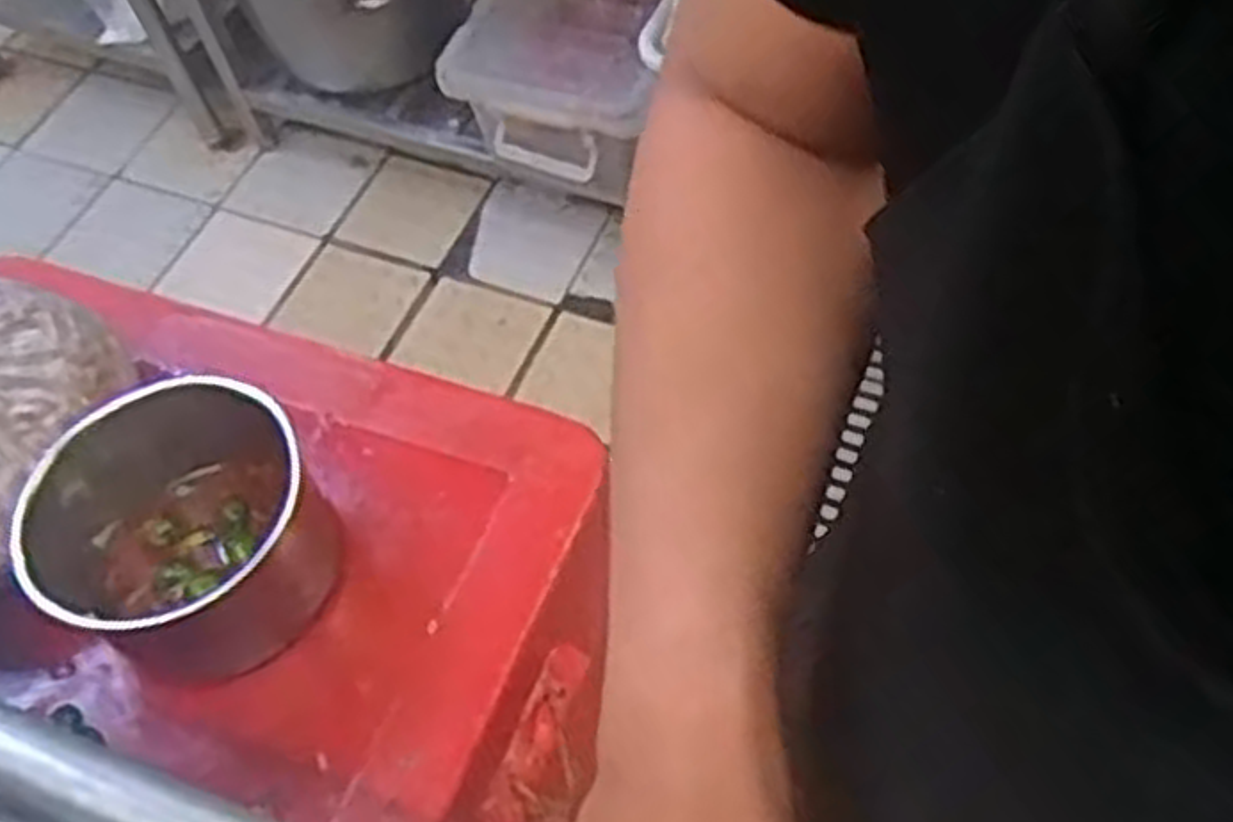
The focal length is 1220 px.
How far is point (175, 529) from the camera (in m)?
0.826
